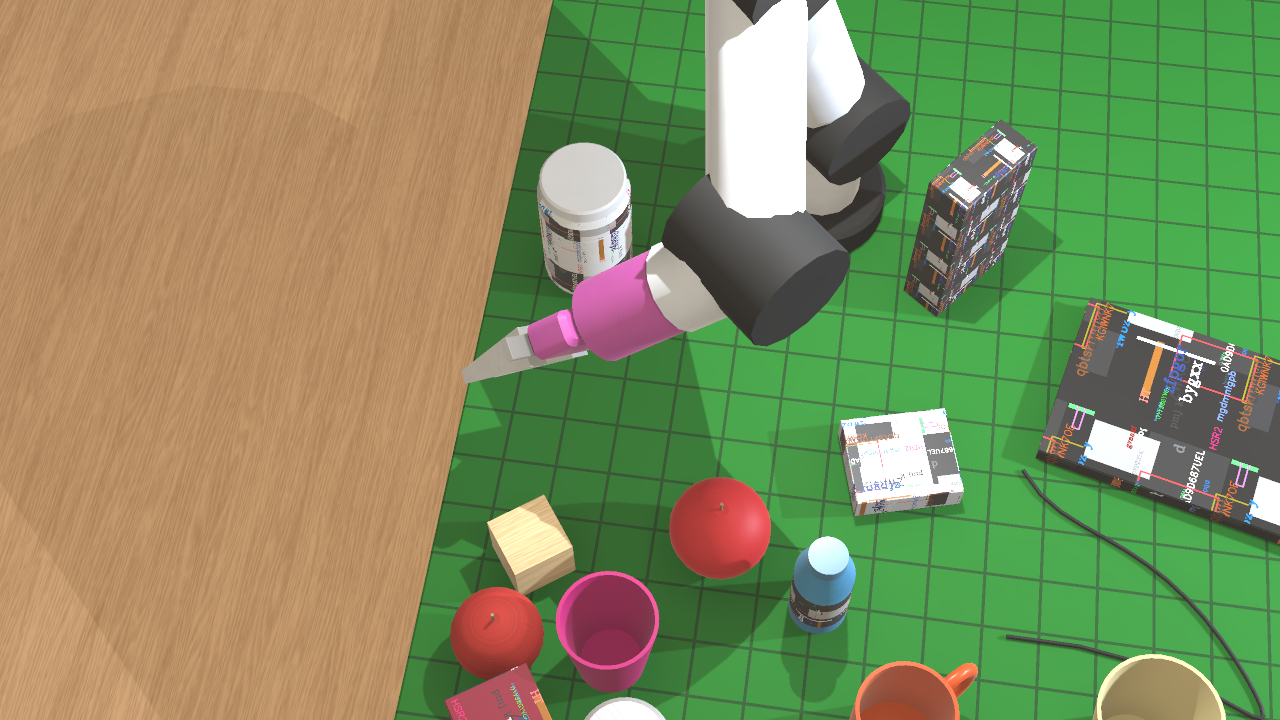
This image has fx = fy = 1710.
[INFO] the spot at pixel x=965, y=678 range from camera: 124 cm
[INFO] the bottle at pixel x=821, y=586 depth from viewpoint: 127 cm
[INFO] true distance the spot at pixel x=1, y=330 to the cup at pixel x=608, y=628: 145 cm
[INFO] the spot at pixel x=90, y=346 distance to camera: 244 cm
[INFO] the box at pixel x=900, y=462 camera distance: 138 cm
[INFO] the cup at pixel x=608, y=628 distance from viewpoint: 134 cm
